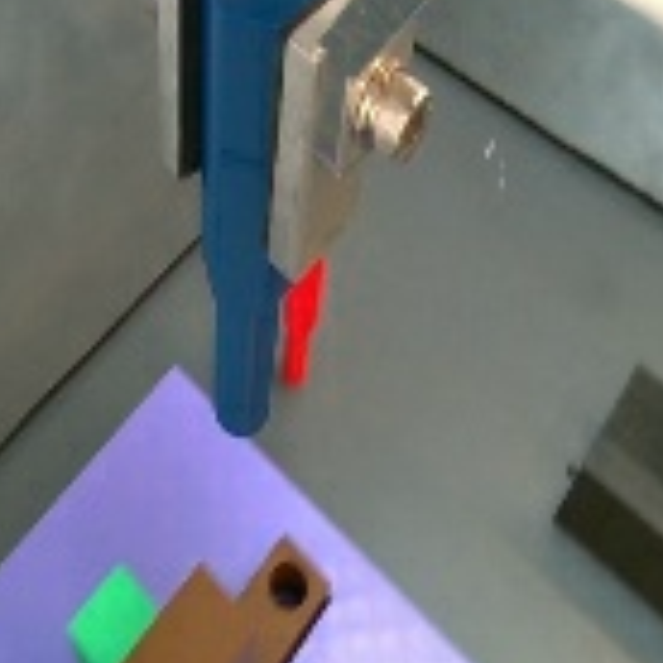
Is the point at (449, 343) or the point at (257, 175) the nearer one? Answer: the point at (257, 175)
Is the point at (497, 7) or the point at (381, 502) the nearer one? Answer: the point at (381, 502)
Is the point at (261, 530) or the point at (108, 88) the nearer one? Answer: the point at (261, 530)
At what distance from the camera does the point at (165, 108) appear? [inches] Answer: approx. 5.8 inches
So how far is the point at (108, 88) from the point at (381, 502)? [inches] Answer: approx. 10.6 inches
